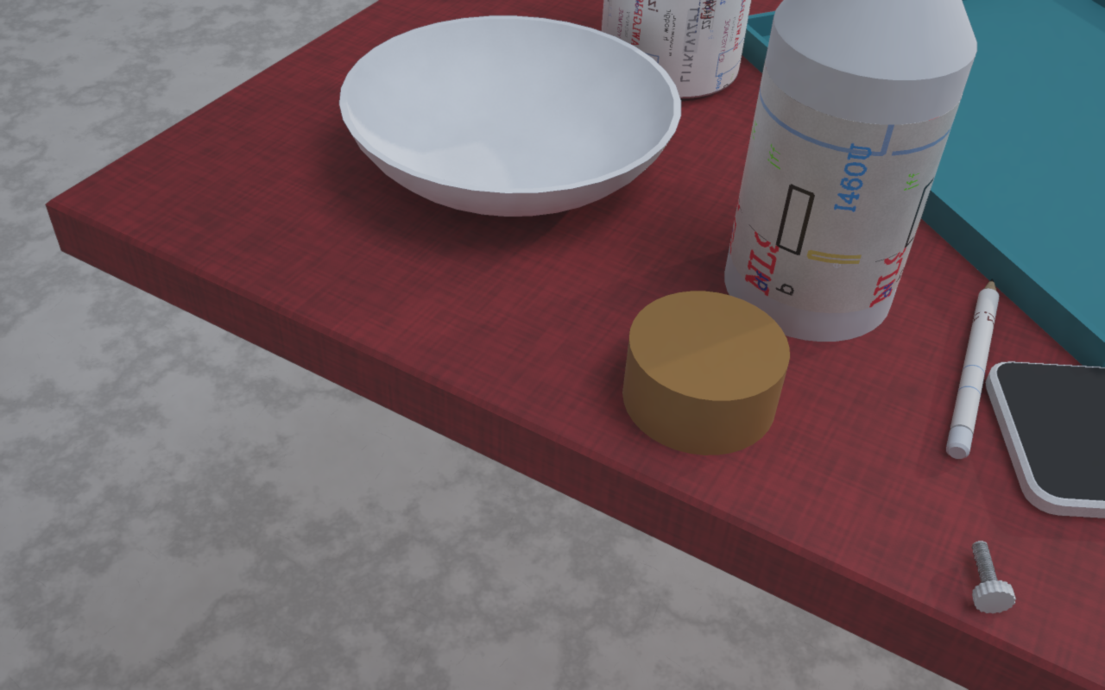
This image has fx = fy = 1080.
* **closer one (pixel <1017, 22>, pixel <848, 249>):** Pixel <848, 249>.
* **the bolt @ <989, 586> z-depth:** 33.1 cm.
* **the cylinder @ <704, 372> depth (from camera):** 37.1 cm.
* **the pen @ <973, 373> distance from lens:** 40.5 cm.
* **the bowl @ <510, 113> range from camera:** 53.3 cm.
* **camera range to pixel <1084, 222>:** 48.7 cm.
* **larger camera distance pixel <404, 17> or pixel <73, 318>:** Pixel <73, 318>.
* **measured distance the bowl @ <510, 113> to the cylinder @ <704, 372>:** 21.6 cm.
